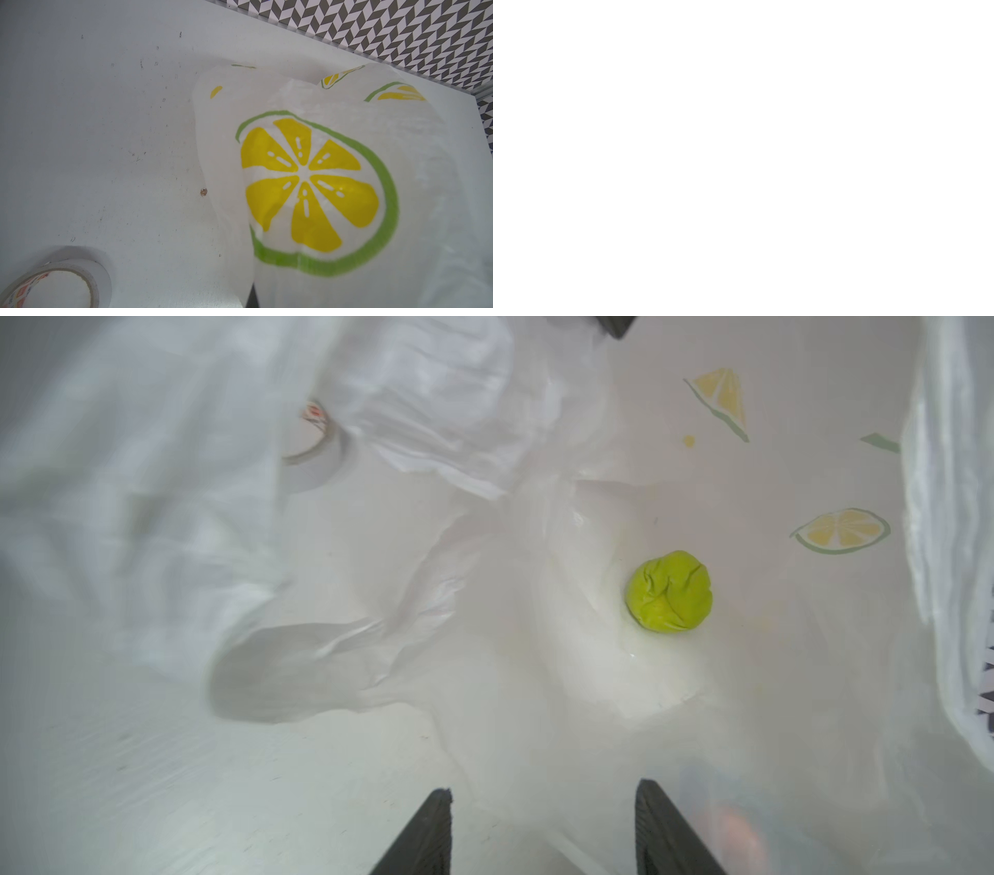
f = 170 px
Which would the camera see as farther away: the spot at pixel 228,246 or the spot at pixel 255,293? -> the spot at pixel 228,246
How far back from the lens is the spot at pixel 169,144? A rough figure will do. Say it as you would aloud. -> twenty-eight centimetres
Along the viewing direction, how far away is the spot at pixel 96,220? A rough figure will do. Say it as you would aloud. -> twenty-three centimetres
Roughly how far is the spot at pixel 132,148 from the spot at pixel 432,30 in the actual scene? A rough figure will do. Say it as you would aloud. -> sixty-nine centimetres
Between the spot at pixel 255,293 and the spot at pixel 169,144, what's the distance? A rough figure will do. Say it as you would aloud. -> twenty-seven centimetres
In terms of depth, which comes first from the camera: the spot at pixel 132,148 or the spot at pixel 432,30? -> the spot at pixel 132,148
